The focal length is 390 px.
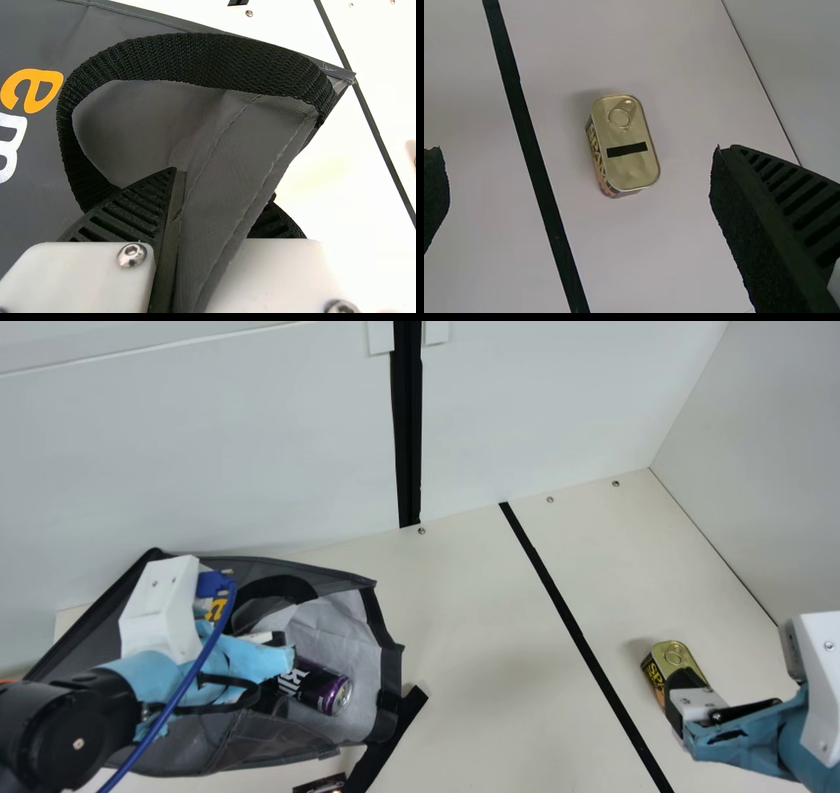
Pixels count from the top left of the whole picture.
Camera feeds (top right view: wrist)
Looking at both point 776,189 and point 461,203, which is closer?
point 776,189

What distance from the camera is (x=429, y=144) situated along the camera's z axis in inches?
14.95

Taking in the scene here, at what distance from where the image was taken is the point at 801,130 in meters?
0.482

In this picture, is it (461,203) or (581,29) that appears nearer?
(461,203)

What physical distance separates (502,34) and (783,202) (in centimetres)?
42.2

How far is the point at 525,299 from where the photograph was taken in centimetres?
36.5

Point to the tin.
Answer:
(623, 144)

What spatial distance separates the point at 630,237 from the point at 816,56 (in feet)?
0.934

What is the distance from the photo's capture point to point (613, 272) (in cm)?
39.4

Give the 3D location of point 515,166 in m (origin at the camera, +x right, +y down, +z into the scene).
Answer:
(-0.121, 0.011, 0.397)

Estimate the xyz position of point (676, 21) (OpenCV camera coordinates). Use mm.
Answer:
(59, -180, 509)

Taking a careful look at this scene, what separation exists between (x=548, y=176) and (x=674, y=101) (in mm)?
178

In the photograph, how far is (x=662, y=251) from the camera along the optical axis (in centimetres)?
41.4

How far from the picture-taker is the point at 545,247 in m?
0.383

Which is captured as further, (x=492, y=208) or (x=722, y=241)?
(x=722, y=241)

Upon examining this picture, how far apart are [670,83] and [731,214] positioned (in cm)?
39.0

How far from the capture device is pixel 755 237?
8.7 centimetres

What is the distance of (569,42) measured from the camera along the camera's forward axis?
0.457 metres
